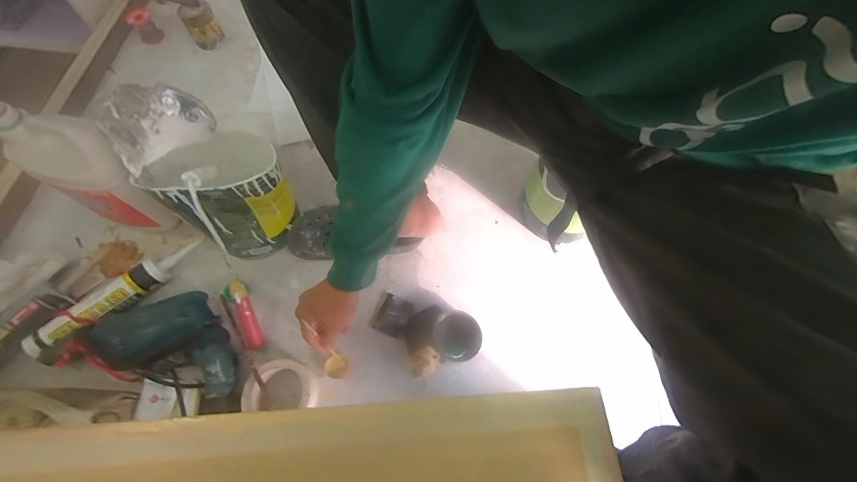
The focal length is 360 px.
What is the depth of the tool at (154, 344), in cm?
59.6
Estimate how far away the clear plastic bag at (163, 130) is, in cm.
49.5
